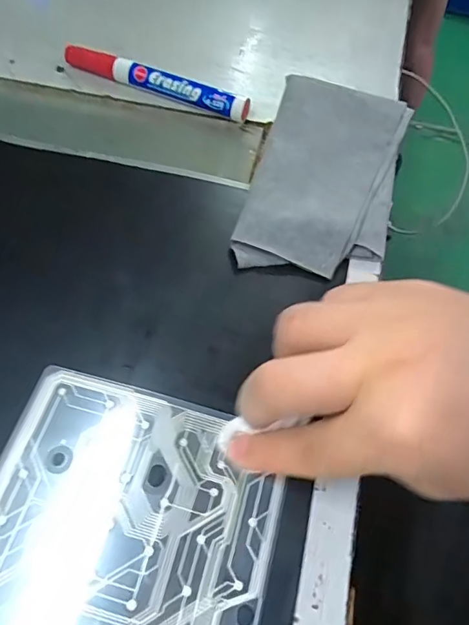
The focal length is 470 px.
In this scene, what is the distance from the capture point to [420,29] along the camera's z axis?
40.84 inches

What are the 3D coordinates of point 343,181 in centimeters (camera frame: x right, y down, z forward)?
(6.4, -7.8, 27.6)

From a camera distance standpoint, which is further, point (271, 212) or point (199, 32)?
point (199, 32)

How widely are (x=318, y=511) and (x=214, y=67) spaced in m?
0.457

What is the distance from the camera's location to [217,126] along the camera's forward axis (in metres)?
0.313

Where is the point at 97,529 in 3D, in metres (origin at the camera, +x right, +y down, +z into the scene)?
(-0.056, 0.088, 0.190)

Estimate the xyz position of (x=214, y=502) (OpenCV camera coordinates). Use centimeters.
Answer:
(-0.8, 8.1, 19.9)

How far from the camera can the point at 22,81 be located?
0.334 metres

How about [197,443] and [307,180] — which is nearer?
[197,443]

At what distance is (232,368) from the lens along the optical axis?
233 mm

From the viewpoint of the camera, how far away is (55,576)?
0.182 meters

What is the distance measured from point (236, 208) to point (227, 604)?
0.674ft

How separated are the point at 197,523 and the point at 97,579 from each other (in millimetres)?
43

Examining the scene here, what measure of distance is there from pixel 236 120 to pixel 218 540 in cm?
25.4

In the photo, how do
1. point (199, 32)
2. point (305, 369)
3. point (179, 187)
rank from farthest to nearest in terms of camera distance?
1. point (199, 32)
2. point (179, 187)
3. point (305, 369)

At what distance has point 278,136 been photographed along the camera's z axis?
0.935ft

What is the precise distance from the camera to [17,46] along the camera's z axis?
0.354 m

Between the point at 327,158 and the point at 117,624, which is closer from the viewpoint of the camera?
the point at 117,624

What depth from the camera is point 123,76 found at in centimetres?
32.8

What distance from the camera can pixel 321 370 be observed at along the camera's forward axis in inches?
6.38

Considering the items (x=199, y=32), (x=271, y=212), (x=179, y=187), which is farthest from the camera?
(x=199, y=32)

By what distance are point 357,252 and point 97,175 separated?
16.6 cm
